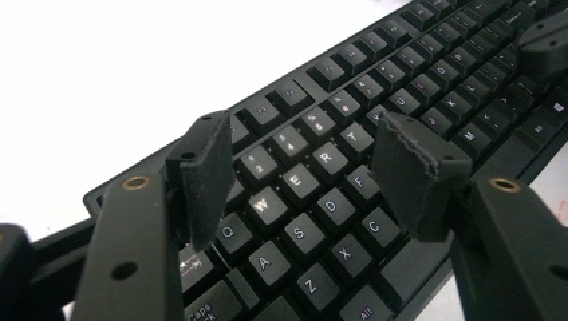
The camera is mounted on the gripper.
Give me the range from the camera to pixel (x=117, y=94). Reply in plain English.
The depth is 6.7 in.
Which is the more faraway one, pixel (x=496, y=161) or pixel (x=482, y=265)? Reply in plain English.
Farther: pixel (x=496, y=161)
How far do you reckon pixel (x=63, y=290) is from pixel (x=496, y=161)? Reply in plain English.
They're about 7.1 in apart.
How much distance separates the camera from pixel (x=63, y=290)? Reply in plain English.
Somewhere near 2.6 in.
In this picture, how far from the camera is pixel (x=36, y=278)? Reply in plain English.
Its depth is about 2.4 in.
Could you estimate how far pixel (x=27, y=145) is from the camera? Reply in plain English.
It's about 5.9 in away.
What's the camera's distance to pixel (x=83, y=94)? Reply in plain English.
It's 6.6 in away.
